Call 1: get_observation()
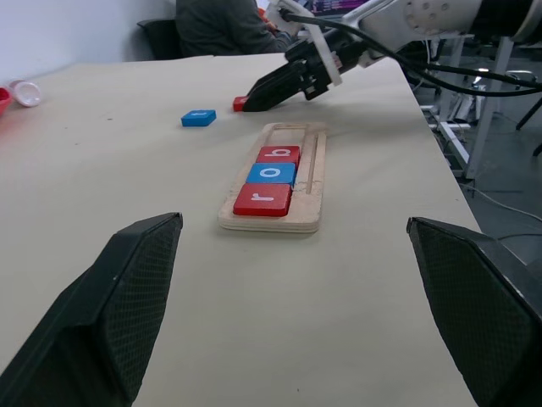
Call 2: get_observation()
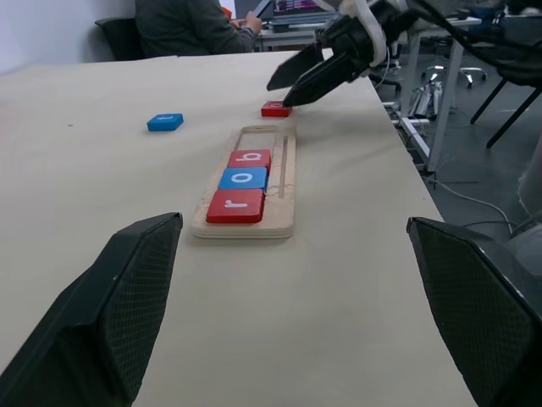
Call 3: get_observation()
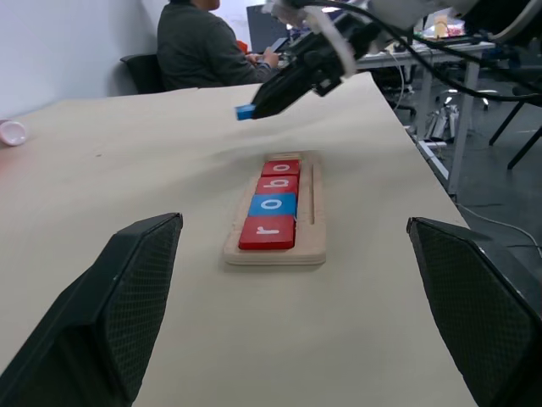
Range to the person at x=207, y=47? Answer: Roughly 104.2 cm
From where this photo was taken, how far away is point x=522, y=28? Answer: Roughly 28.1 cm
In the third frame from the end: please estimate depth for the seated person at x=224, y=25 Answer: Roughly 103.8 cm
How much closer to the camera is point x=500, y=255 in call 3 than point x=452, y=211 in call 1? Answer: 13.4 cm
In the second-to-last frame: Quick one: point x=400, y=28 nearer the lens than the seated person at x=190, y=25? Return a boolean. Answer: True
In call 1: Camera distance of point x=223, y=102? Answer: Roughly 42.2 cm
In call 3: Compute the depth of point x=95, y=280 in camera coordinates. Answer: Roughly 6.2 cm
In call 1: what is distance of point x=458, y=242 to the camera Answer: Roughly 7.6 cm
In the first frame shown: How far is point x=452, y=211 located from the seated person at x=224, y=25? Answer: Roughly 104.5 cm
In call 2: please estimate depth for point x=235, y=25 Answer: Roughly 111.8 cm
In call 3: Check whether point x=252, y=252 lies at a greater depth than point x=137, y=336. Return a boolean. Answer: True
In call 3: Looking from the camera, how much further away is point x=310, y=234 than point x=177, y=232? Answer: Roughly 10.6 cm
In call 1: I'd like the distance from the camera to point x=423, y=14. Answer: Roughly 29.4 cm
